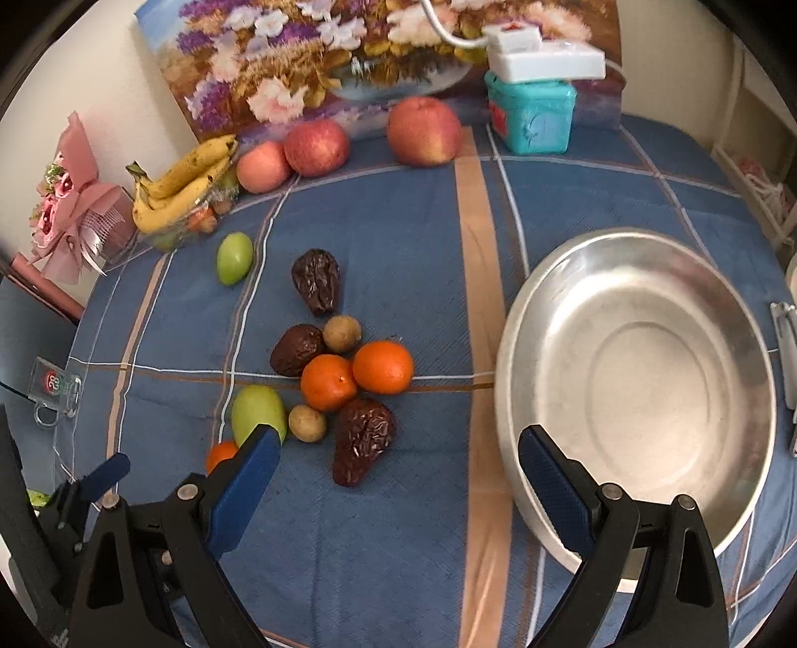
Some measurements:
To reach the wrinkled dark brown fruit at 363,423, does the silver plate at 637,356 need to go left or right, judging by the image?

Left.

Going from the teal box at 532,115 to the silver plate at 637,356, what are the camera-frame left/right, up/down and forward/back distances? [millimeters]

34 mm to the right, 224 mm down, 50 mm back.

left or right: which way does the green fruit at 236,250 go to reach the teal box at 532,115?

Right.

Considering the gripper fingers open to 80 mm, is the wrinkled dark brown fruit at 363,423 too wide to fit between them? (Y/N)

N.

